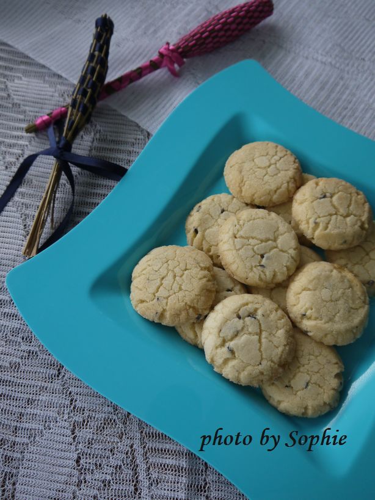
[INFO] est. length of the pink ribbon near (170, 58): 0.9 inches
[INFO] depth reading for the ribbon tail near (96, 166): 16.9 inches
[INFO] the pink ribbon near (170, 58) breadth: 0.5 inches
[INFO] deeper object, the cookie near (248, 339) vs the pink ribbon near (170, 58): the pink ribbon
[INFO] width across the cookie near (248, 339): 1.9 inches
